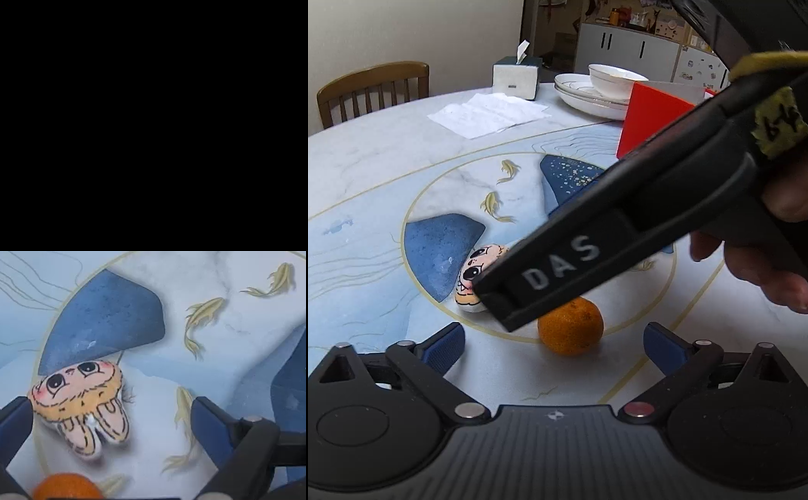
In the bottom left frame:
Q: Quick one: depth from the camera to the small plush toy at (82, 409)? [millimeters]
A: It's about 167 mm away.
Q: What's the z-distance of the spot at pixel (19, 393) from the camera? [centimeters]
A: Close to 20.1 cm.
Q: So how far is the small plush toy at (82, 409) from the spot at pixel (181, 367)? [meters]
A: It comes to 0.070 m.
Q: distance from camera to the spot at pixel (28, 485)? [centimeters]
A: The depth is 17.7 cm.
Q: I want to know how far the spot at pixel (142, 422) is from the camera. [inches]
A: I'd estimate 7.7 in.
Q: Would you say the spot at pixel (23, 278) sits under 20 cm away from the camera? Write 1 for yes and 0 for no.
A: 0
